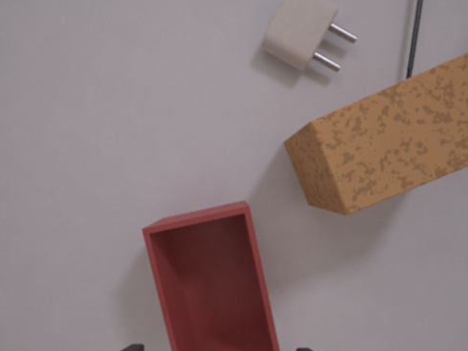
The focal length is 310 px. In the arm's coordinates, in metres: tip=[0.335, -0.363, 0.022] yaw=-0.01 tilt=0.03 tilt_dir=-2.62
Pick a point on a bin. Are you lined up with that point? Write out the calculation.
Bin: pixel (214, 295)
Where the gripper would land: (222, 302)
Gap right in the image ≈ -0.006 m
Gap up in the image ≈ 0.005 m
Image right, in the arm's axes = (cos(yaw), sin(yaw)) = (cos(-0.01), sin(-0.01)) = (1.000, -0.010)
Image up, in the arm's axes = (-sin(yaw), cos(yaw)) = (0.010, 1.000)
Move = gap right · image right + gap up · image up = -0.006 · (1.000, -0.010) + 0.005 · (0.010, 1.000) = (-0.006, 0.005) m
Goal = tip + move = (0.335, -0.363) + (-0.006, 0.005) = (0.329, -0.358) m
Length of the move = √((-0.006)² + 0.005²) = 0.008 m
Lined up (within 0.02 m)? 0.008 < 0.02, so yes
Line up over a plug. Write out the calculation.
Plug: pixel (303, 29)
Where the gripper would land: (222, 302)
Gap right in the image ≈ 0.046 m
Gap up in the image ≈ 0.174 m
Image right, in the arm's axes = (cos(yaw), sin(yaw)) = (cos(-0.01), sin(-0.01)) = (1.000, -0.010)
Image up, in the arm's axes = (-sin(yaw), cos(yaw)) = (0.010, 1.000)
Move = gap right · image right + gap up · image up = 0.046 · (1.000, -0.010) + 0.174 · (0.010, 1.000) = (0.048, 0.174) m
Goal = tip + move = (0.335, -0.363) + (0.048, 0.174) = (0.383, -0.189) m
Length of the move = √(0.048² + 0.174²) = 0.180 m
Lined up to begin with (within 0.02 m)? 0.180 ≥ 0.02, so no
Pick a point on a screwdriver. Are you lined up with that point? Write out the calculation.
Screwdriver: pixel (415, 31)
Where the gripper would land: (222, 302)
Gap right in the image ≈ 0.114 m
Gap up in the image ≈ 0.176 m
Image right, in the arm's axes = (cos(yaw), sin(yaw)) = (cos(-0.01), sin(-0.01)) = (1.000, -0.010)
Image up, in the arm's axes = (-sin(yaw), cos(yaw)) = (0.010, 1.000)
Move = gap right · image right + gap up · image up = 0.114 · (1.000, -0.010) + 0.176 · (0.010, 1.000) = (0.116, 0.175) m
Goal = tip + move = (0.335, -0.363) + (0.116, 0.175) = (0.451, -0.188) m
Length of the move = √(0.116² + 0.175²) = 0.210 m
Lined up (within 0.02 m)? 0.210 ≥ 0.02, so no
